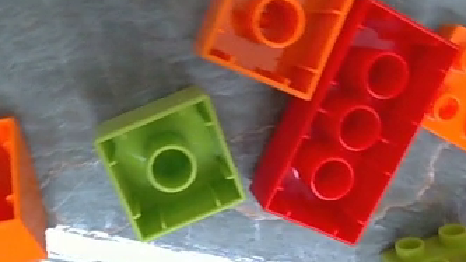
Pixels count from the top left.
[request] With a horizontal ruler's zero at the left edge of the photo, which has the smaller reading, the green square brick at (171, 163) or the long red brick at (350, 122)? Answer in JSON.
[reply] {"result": "the green square brick"}
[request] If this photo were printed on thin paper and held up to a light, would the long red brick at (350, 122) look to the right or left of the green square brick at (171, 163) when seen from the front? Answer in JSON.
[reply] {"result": "right"}
